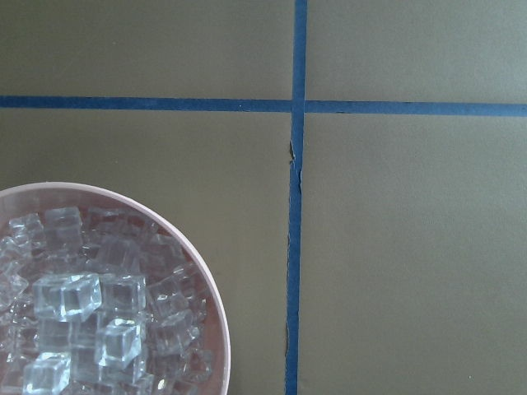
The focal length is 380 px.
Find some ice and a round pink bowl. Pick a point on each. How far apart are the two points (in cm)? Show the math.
Ice: at (118, 341), depth ≈ 24.4 cm
Round pink bowl: at (20, 201), depth ≈ 23.7 cm
Gap in the image plane ≈ 10.8 cm
Depth gap = 24.4 − 23.7 = 0.7 cm
Straight-line distance = √(gap in the image plane² + depth gap²) = √(10.8² + 0.7²) = 10.8 cm
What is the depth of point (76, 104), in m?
0.318
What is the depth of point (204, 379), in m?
0.268
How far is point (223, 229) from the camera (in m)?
0.318
